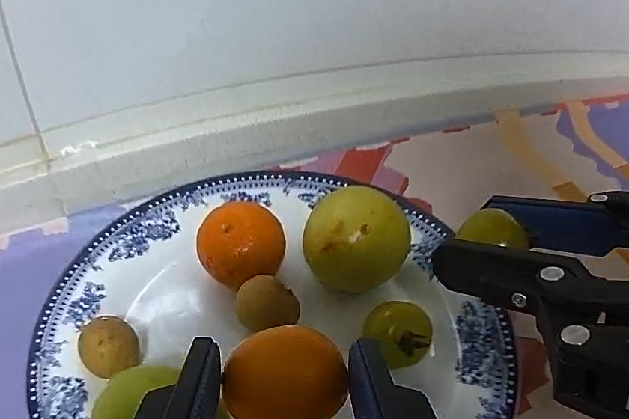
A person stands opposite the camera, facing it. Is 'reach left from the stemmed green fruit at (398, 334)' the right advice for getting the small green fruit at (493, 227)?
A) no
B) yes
B) yes

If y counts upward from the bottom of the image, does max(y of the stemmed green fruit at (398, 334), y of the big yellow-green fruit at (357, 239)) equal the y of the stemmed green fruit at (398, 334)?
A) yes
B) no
B) no

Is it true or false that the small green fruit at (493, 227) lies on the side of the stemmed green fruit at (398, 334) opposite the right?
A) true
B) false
B) false

